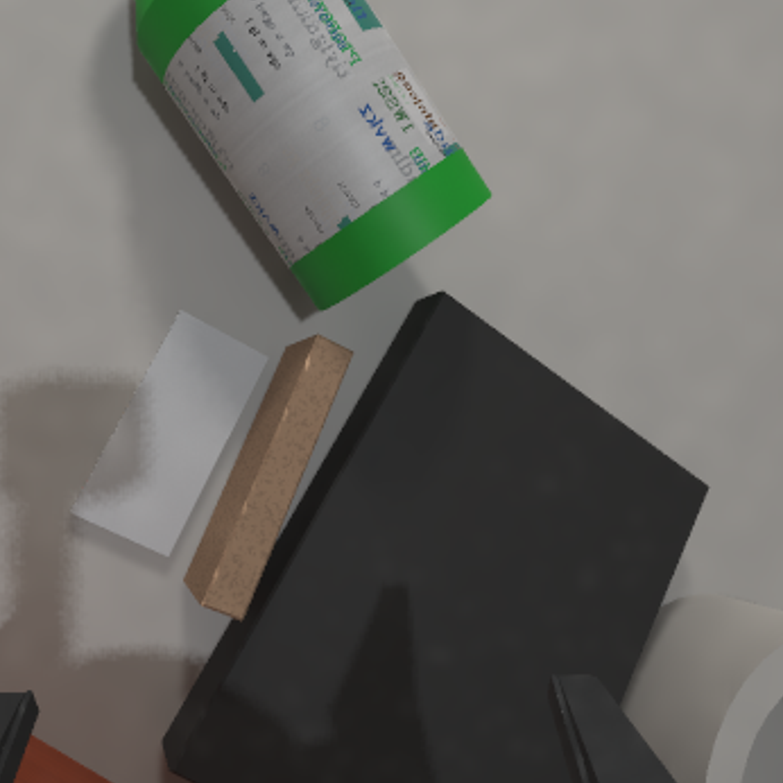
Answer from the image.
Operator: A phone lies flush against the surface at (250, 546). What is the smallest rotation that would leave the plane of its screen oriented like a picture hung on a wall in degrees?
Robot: 90
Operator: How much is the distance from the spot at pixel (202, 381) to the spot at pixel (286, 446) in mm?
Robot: 39
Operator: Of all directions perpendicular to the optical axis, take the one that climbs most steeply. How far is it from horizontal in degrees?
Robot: 23
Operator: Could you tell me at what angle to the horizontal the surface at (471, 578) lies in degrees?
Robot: 0
